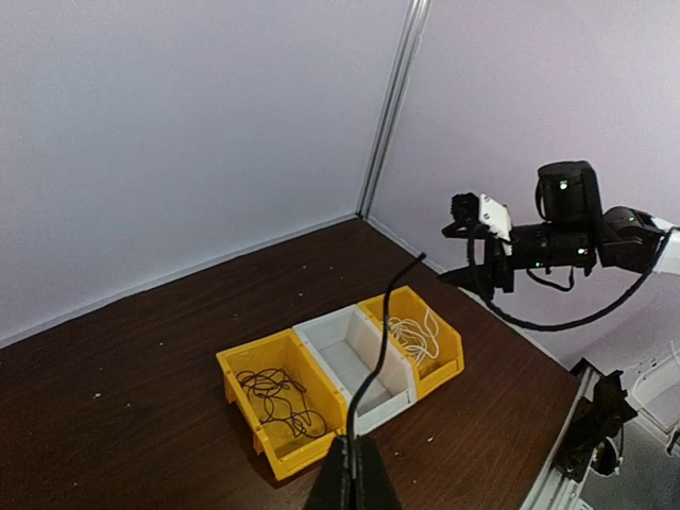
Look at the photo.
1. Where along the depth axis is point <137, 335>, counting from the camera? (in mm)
519 mm
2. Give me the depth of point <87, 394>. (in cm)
40.9 cm
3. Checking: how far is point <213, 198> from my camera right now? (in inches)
25.4 in
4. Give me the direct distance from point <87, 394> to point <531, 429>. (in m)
0.725 m
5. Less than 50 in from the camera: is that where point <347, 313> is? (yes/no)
yes
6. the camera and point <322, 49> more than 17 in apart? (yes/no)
yes
